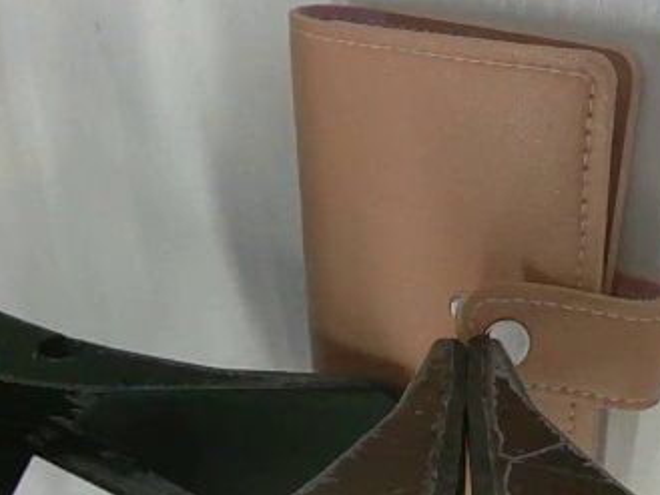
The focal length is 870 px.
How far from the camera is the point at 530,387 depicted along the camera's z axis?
0.160 m

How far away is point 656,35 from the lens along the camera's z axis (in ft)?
0.452

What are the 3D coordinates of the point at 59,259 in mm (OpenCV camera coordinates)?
(-93, 4, 326)

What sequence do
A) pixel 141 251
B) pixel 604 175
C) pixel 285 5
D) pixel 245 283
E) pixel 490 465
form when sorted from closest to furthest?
pixel 490 465, pixel 604 175, pixel 285 5, pixel 245 283, pixel 141 251

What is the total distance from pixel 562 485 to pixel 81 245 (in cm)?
25.3

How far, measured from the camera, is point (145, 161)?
0.265 metres

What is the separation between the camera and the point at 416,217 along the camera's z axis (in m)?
0.165

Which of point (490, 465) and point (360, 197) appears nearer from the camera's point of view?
point (490, 465)

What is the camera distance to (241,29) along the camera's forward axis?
8.51 inches

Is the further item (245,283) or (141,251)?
(141,251)

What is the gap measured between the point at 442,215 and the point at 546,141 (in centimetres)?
2.7

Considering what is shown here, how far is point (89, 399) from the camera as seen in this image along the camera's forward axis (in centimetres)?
18.8

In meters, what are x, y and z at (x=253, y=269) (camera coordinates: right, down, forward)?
(-0.020, 0.006, 0.242)

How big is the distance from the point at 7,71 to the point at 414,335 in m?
0.197

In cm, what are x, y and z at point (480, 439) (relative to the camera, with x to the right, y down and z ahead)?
(1.7, 2.2, 9.7)

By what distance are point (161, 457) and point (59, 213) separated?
0.142 meters

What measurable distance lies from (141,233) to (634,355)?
6.89 inches

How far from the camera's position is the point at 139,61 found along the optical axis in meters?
0.252

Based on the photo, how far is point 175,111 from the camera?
24.7cm

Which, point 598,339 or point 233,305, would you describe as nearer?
point 598,339

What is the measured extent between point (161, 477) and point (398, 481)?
0.412ft

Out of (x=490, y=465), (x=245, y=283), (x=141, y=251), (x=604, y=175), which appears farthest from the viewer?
(x=141, y=251)

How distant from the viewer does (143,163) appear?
10.51 inches
